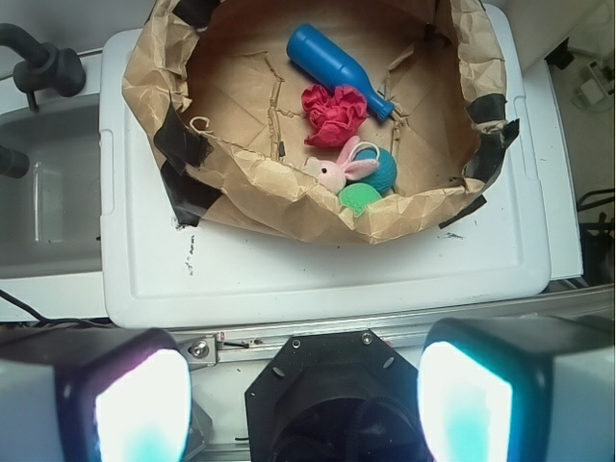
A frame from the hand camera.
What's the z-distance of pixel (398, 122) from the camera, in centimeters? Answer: The range from the camera to pixel (398, 122) is 29.2 centimetres.
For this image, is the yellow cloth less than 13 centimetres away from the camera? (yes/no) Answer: I can't see the yellow cloth here.
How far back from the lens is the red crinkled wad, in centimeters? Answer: The depth at the red crinkled wad is 26.2 centimetres.
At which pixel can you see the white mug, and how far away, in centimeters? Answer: This photo doesn't show any white mug.
